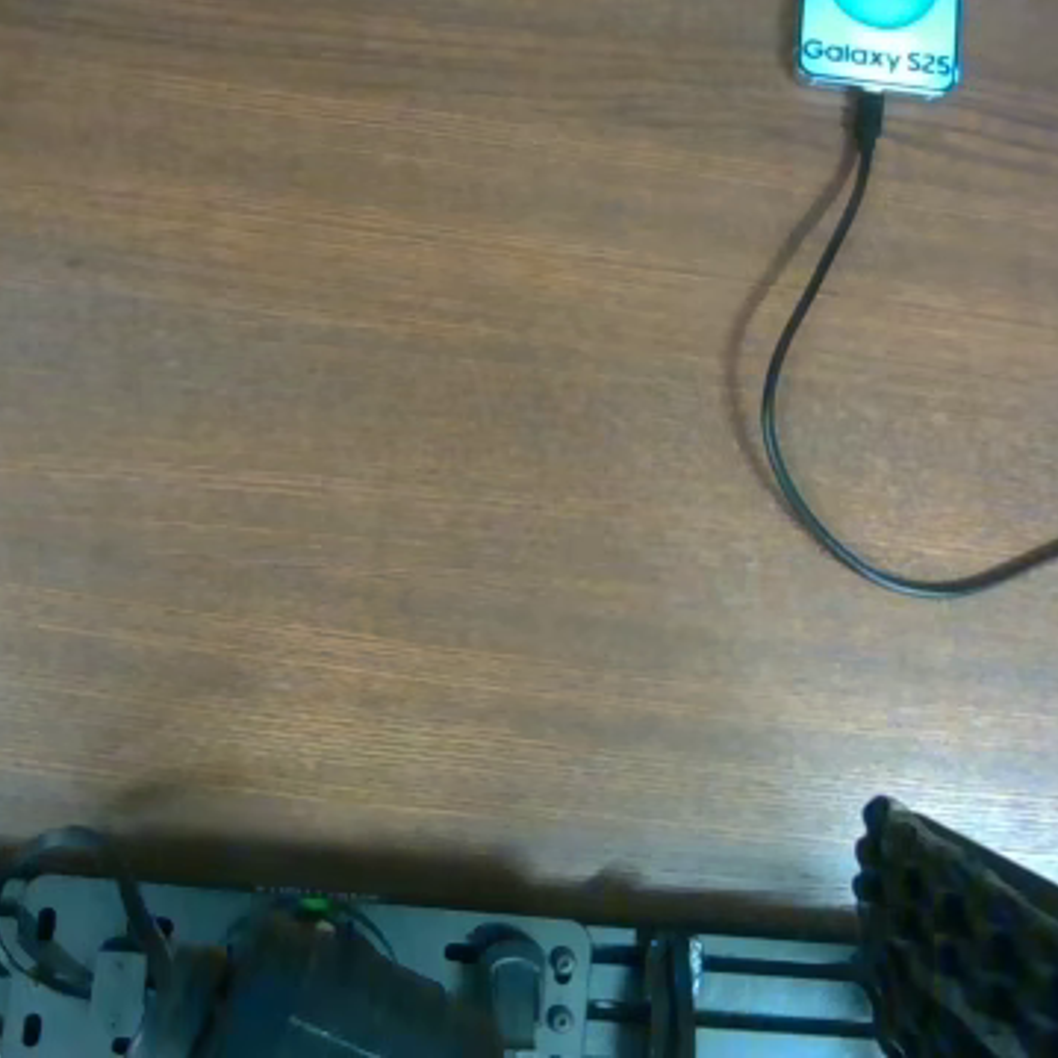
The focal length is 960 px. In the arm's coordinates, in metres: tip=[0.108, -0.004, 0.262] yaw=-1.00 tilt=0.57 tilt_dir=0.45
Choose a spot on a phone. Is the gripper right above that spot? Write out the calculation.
Phone: pixel (876, 42)
Where the gripper would land: (359, 694)
Offset right in the image ≈ 0.213 m
Offset up in the image ≈ 0.273 m
Image right, in the arm's axes = (cos(yaw), sin(yaw)) = (cos(-1.00), sin(-1.00)) = (0.540, -0.841)
Image up, in the arm's axes = (-sin(yaw), cos(yaw)) = (0.841, 0.540)
Move = offset right × image right + offset up × image up = 0.213 × (0.540, -0.841) + 0.273 × (0.841, 0.540) = (0.345, -0.032) m
Goal = tip + move = (0.108, -0.004) + (0.345, -0.032) = (0.453, -0.036) m
Distance to move = √(0.345² + (-0.032)²) = 0.346 m
Lined up (within 0.02 m)? 0.346 ≥ 0.02, so no
